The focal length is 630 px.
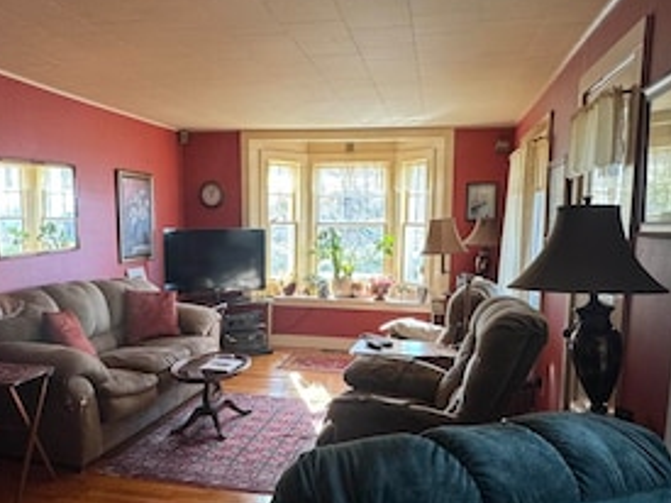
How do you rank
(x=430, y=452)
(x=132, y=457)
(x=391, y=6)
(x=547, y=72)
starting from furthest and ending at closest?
(x=547, y=72)
(x=132, y=457)
(x=391, y=6)
(x=430, y=452)

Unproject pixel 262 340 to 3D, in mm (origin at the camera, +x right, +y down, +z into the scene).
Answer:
(-799, 985, 6577)

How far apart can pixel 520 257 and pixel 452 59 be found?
185 centimetres

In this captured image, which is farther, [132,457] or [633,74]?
[132,457]

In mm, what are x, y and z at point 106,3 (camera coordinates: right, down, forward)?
(-1046, -1090, 2909)

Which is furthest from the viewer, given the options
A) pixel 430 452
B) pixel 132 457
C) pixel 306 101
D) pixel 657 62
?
pixel 306 101

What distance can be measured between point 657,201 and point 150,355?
327 centimetres

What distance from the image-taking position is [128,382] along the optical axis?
3.71 metres

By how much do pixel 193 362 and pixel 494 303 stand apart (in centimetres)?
199

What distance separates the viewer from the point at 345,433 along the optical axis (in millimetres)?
2886

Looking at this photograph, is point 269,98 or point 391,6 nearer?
point 391,6

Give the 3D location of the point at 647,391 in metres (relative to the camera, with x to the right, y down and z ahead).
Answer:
(1.05, 0.49, 2.18)

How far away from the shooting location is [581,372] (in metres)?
2.06

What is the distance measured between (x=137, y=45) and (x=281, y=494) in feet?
10.4

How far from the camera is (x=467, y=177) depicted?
662 cm

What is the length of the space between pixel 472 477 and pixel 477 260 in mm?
5605

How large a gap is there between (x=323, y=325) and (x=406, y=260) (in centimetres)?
119

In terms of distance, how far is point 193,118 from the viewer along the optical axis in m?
6.14

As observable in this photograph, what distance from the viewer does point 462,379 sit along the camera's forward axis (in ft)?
9.88

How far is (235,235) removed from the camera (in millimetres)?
6611

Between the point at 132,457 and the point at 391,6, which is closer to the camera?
the point at 391,6

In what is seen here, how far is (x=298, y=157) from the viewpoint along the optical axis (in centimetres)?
733

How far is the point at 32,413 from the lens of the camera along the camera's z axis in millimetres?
3387
